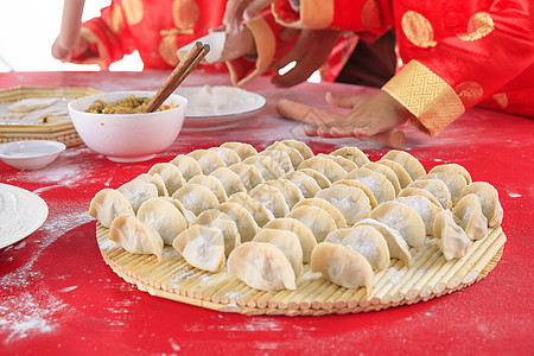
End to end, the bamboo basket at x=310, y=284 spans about 0.41 metres.
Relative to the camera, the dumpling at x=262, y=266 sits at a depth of 0.91 metres.
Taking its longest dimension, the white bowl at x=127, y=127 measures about 0.16 metres.
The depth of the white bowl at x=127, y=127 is 1.26 metres.
